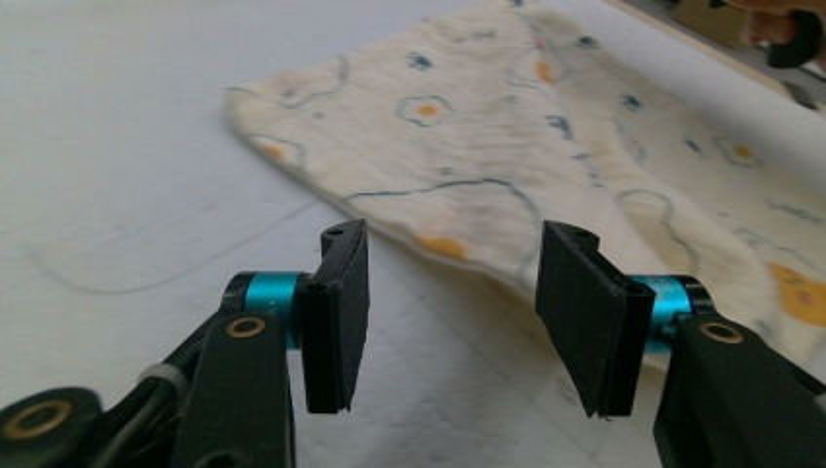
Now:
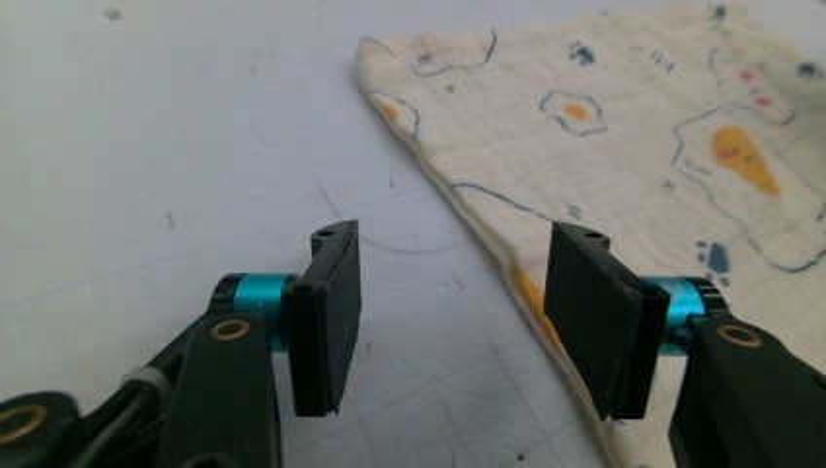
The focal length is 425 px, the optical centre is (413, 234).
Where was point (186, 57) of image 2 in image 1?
out of view
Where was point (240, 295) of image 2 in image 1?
on the gripper
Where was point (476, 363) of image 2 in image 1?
hidden
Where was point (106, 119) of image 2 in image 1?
out of view
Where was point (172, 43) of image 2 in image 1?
out of view
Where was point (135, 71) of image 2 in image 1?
out of view
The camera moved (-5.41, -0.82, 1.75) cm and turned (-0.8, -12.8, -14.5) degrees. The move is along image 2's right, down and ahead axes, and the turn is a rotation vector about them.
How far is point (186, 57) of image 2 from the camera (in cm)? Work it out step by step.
In image 1: out of view, so can't triangulate
Depth ~ 15.6 cm
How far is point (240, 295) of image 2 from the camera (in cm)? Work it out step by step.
In image 1: it moves with the camera, so can't triangulate
Depth ~ 7.3 cm
